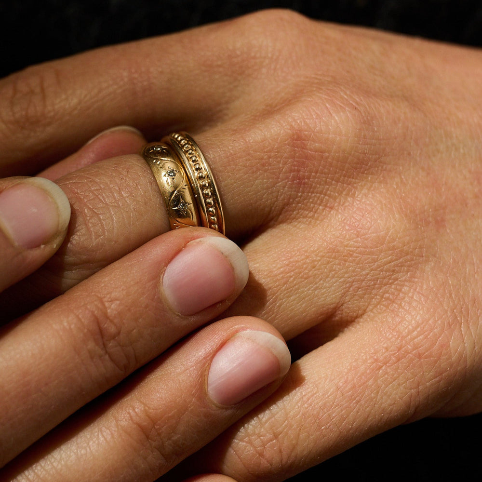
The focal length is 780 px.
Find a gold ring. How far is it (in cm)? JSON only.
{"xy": [198, 180], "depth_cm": 12.6}
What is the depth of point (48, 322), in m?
0.118
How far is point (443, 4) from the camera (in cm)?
18.0
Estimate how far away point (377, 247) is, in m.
0.135
